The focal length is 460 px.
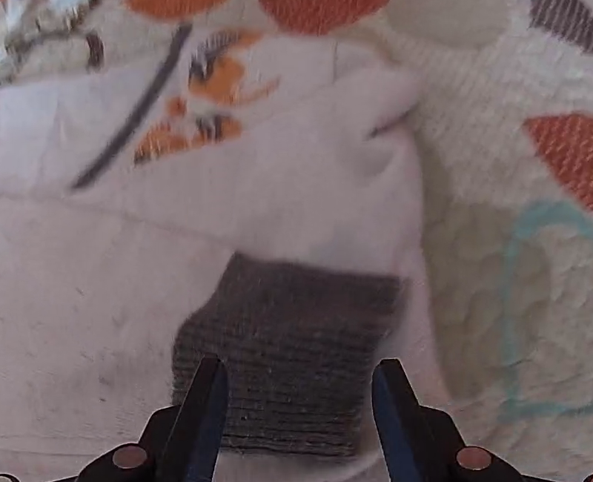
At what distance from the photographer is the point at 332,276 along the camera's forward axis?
15.5 cm

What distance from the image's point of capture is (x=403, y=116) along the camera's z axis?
204mm

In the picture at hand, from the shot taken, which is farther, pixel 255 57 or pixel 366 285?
pixel 255 57

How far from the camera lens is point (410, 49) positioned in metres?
0.228

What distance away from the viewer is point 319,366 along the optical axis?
0.138m

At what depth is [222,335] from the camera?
0.482ft

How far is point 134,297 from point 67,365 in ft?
0.128

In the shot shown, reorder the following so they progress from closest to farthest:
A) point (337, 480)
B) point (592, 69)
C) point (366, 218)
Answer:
1. point (337, 480)
2. point (366, 218)
3. point (592, 69)

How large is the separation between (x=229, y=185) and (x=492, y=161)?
11.9 centimetres

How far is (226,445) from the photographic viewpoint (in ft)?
0.457

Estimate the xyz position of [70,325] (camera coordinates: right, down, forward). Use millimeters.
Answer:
(-90, 33, 164)

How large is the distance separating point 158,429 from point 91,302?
0.099 meters

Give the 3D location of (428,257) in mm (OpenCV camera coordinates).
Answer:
(53, 7, 179)

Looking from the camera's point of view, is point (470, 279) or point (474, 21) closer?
point (470, 279)

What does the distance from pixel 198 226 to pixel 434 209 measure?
0.099 metres

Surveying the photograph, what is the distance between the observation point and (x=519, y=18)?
0.761 feet

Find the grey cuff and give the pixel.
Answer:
(291, 356)

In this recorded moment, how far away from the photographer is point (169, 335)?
15.8cm
